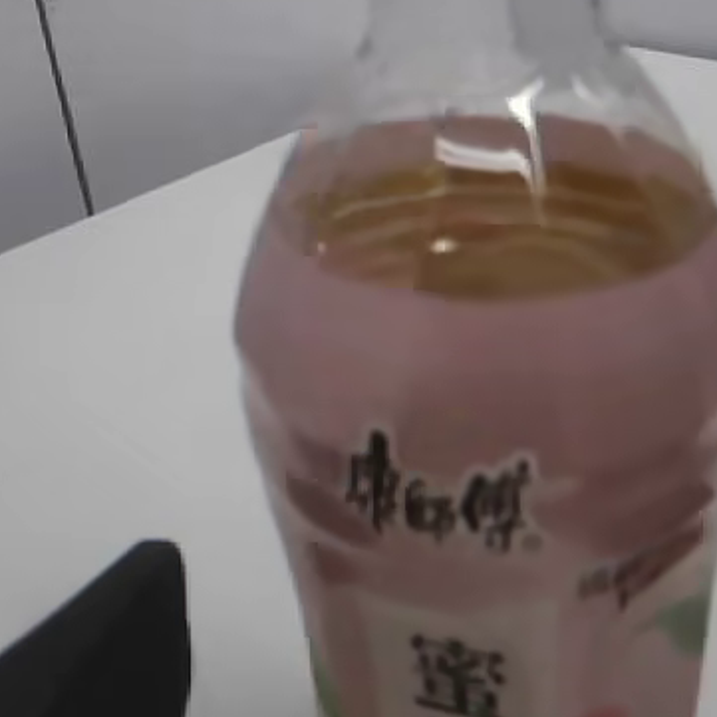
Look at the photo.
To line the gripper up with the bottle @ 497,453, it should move 0.003 m to the right and 0.029 m up.
